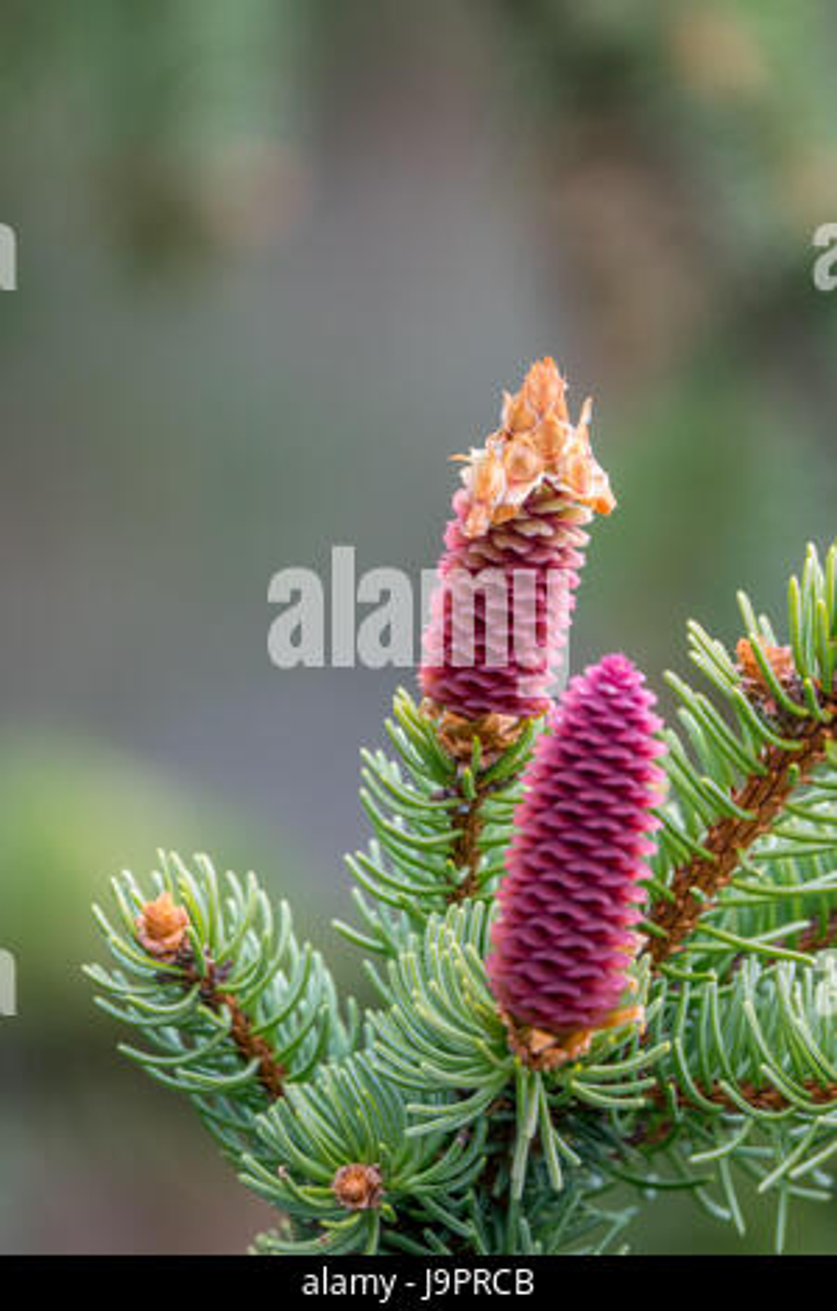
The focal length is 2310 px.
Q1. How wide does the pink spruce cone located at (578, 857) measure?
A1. 1.5 cm.

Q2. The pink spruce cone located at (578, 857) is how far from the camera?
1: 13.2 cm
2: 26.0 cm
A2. 2

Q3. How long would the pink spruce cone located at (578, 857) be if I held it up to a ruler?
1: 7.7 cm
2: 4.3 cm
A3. 2

